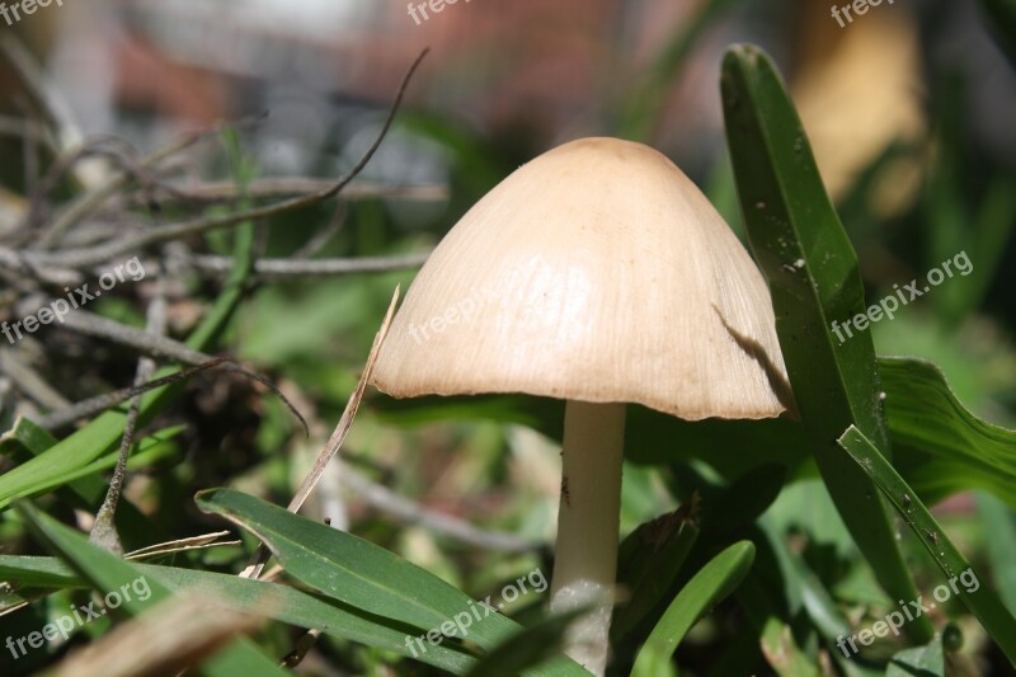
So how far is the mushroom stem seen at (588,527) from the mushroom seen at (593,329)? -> My estimate is 0.8 in.
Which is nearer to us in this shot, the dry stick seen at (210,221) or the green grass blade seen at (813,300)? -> I'd say the green grass blade.
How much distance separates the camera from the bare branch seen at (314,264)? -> Maybe 5.7 in.
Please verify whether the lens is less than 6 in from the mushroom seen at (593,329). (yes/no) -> yes
